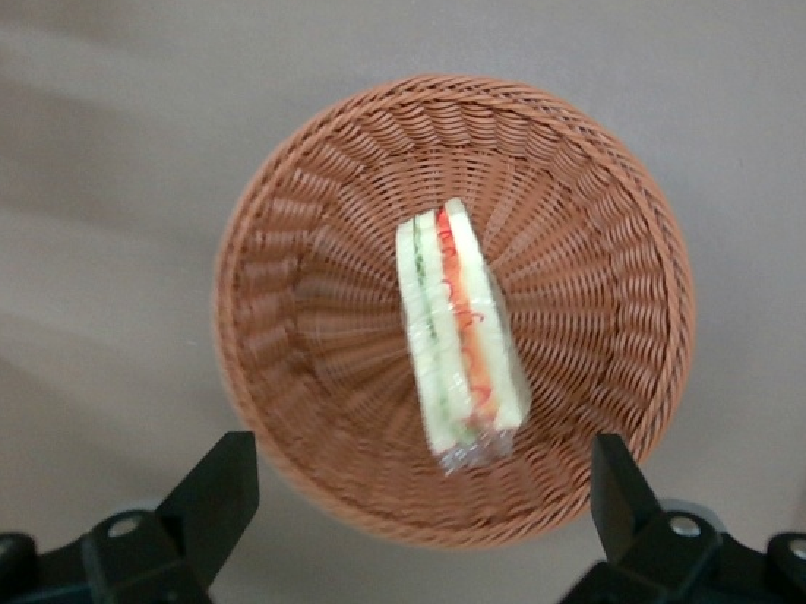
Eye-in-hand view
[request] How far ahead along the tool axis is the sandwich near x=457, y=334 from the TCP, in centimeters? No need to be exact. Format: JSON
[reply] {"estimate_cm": 13}
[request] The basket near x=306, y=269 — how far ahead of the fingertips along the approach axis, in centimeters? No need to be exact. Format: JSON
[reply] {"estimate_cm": 23}
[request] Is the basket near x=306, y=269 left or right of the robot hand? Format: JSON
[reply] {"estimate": "left"}
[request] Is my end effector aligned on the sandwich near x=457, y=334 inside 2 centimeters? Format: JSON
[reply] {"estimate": true}
